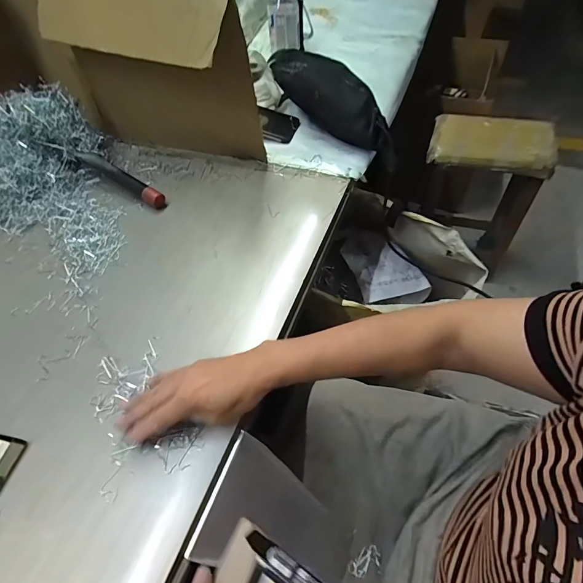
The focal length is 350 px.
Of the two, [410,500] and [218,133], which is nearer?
[410,500]

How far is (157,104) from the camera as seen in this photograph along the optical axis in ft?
2.015

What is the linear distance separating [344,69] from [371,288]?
41.4 cm

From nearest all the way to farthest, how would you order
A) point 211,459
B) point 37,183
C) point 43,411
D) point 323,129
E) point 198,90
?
point 211,459 < point 43,411 < point 198,90 < point 37,183 < point 323,129

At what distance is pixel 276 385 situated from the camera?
354mm

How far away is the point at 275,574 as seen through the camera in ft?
0.790

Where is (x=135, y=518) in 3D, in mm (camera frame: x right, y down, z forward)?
(-150, 219, 340)

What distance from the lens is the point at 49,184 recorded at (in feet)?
2.027

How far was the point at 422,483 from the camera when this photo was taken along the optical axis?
439 millimetres

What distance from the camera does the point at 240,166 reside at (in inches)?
25.62

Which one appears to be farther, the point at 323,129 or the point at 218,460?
the point at 323,129

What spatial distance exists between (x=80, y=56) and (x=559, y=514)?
86.8 centimetres

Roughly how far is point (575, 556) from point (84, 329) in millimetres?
520

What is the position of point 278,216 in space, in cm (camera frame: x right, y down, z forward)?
(-2.0, -11.9, 56.3)

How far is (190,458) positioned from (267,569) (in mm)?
150

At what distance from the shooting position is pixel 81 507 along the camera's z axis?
34.9 cm

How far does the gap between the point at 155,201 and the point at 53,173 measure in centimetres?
21.3

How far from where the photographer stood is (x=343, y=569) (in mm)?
483

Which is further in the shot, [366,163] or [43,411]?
[366,163]

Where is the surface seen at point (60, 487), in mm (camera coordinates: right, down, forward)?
(-236, 201, 361)

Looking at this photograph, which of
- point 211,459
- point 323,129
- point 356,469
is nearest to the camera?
point 211,459

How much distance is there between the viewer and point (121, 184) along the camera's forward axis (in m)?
0.616

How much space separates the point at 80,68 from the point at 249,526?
2.556 feet
